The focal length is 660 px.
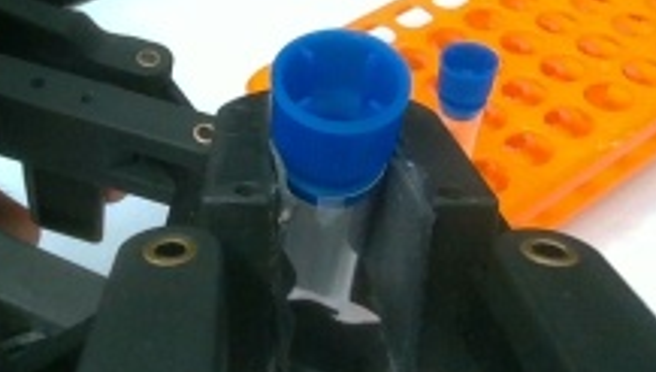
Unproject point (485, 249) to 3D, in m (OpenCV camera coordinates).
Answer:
(0.017, 0.007, 0.077)

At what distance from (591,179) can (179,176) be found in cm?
20.3

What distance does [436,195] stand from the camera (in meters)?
0.076

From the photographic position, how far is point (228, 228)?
0.073 metres

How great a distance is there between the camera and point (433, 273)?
7.8 centimetres

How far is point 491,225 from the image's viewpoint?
0.077 metres

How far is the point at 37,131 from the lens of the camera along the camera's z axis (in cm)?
12.2

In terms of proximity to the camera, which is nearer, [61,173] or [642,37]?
[61,173]

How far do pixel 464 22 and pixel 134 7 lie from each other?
22.4 centimetres

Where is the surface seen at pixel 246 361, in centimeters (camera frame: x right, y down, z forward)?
(-1.0, 2.1, 8.2)

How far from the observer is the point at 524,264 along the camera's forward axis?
72 millimetres

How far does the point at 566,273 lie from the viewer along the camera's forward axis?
0.233 feet

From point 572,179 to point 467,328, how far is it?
18.6 centimetres

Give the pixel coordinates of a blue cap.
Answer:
(340, 107)

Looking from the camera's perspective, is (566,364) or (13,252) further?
(13,252)

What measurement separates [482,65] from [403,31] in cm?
12.4

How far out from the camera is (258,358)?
3.25 inches

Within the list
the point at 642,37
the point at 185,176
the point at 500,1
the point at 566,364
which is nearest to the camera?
the point at 566,364
